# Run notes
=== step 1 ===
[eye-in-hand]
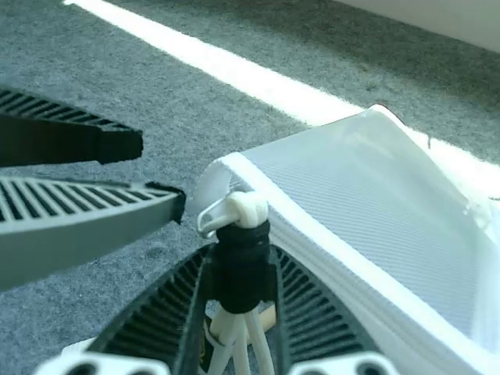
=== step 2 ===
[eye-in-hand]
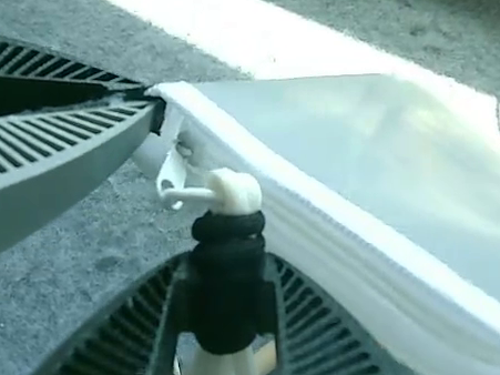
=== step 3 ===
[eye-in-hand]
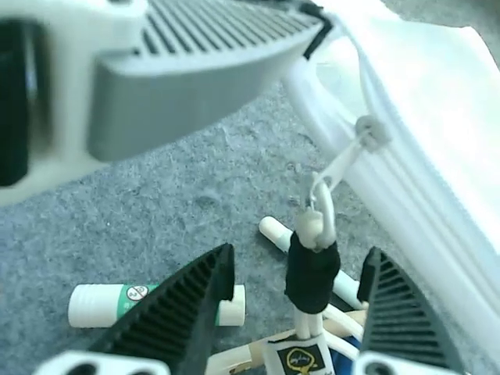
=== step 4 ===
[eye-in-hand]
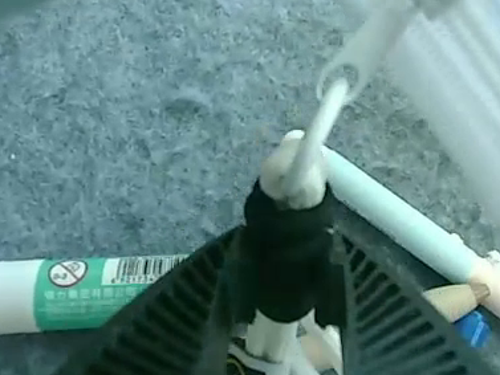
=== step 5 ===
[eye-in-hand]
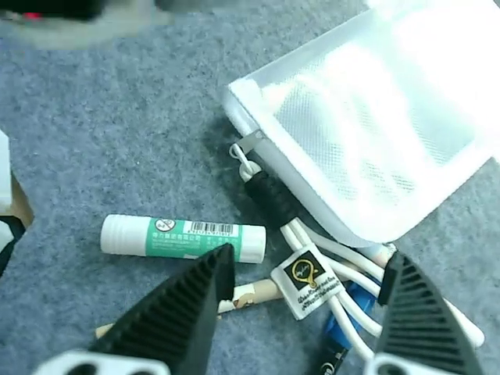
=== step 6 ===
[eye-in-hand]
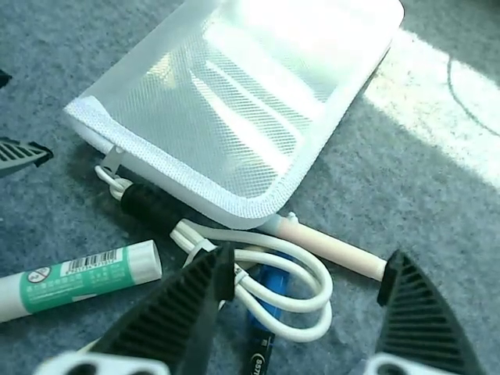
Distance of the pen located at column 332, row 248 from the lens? 0.188 m
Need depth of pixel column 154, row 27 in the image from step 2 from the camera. 0.363 m
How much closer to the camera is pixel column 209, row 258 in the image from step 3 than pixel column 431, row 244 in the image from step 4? 0.066 m
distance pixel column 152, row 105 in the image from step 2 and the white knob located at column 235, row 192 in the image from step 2 0.049 m
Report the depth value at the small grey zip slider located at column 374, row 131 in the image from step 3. 0.103 m
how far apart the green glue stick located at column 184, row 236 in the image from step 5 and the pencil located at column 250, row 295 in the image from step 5 0.044 m
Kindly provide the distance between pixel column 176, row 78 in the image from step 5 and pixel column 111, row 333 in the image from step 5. 0.178 m
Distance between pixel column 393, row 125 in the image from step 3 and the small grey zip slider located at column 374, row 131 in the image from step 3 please 0.005 m
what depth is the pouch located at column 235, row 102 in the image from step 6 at 0.226 m
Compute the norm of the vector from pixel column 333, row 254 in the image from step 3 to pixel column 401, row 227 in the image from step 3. 0.024 m
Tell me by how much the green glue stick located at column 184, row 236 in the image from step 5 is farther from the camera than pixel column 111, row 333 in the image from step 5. 0.092 m
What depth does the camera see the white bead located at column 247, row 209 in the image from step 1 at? 0.110 m
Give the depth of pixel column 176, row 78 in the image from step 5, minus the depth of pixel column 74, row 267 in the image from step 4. 0.053 m
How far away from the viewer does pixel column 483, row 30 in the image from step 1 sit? 0.394 m
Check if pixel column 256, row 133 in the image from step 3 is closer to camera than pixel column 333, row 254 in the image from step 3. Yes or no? No
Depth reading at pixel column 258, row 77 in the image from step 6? 0.237 m
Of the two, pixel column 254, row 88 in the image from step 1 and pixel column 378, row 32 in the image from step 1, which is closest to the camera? Pixel column 254, row 88 in the image from step 1
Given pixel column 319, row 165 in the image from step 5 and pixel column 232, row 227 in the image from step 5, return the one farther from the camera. Pixel column 319, row 165 in the image from step 5
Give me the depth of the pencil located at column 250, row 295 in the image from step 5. 0.176 m
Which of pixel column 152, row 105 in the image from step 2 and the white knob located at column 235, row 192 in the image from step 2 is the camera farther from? Pixel column 152, row 105 in the image from step 2
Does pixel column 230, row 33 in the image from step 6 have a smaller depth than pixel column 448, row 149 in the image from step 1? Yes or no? Yes
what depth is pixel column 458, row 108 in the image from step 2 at 0.317 m
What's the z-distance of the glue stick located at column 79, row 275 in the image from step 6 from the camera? 0.159 m
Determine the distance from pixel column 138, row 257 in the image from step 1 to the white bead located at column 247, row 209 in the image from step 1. 0.167 m
